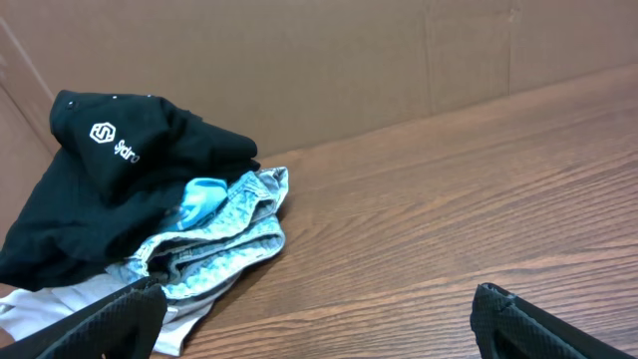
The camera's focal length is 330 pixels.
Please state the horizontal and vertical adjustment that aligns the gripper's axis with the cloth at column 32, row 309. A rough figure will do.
left 12 inches, down 8 inches

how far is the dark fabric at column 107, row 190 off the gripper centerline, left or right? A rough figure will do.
left 8 inches

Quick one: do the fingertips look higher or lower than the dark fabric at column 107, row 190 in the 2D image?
lower

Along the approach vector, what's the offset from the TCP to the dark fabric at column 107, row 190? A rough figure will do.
8 inches

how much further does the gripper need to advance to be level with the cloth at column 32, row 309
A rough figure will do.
7 inches

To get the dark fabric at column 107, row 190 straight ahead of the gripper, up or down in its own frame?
down

